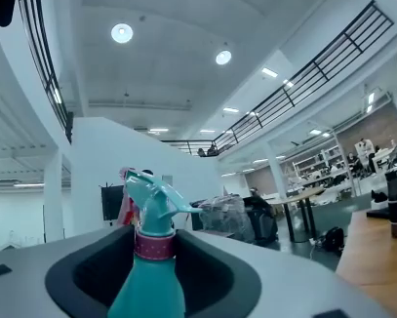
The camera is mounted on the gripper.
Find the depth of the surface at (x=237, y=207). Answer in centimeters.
approximately 228.6 centimeters

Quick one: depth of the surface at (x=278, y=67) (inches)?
approximately 199.9 inches

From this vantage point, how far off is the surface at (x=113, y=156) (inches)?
approximately 110.3 inches

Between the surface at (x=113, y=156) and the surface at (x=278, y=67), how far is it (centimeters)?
approximately 643.2 centimeters

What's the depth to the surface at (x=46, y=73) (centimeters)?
approximately 136.4 centimeters

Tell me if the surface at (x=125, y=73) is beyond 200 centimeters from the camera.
yes

